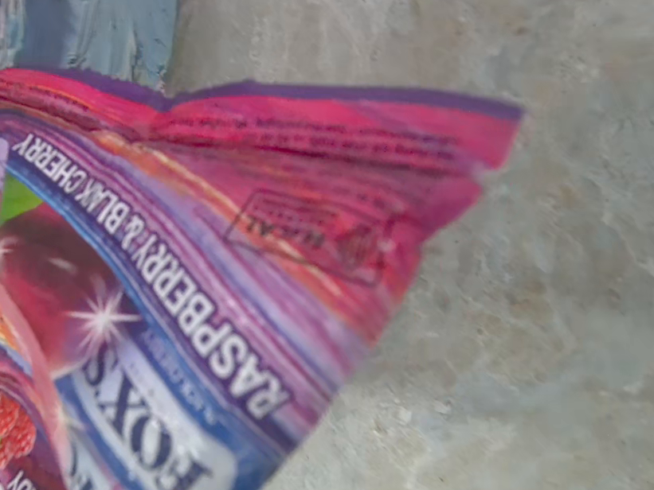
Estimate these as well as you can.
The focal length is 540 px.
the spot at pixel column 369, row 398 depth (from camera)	26.8 centimetres
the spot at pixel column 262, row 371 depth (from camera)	7.1 centimetres
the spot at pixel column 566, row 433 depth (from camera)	25.8 centimetres
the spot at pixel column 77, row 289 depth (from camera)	7.8 centimetres
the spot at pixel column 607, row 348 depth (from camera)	26.2 centimetres
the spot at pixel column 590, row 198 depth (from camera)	27.5 centimetres
